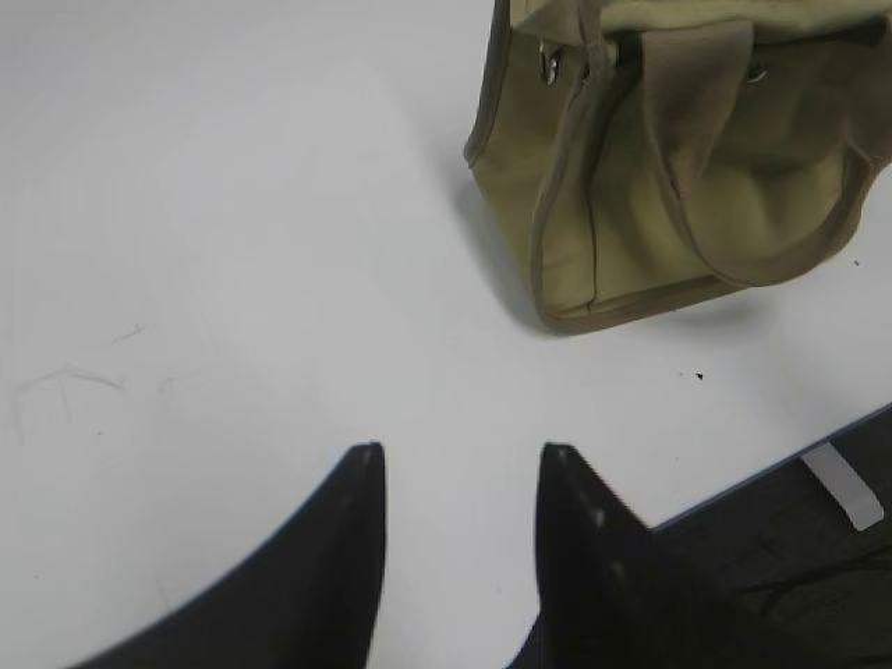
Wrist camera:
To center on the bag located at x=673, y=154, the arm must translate right.
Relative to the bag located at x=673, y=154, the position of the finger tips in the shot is lower.
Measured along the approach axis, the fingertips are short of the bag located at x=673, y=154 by 22.8 cm.
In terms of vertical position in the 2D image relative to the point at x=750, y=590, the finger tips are further up.
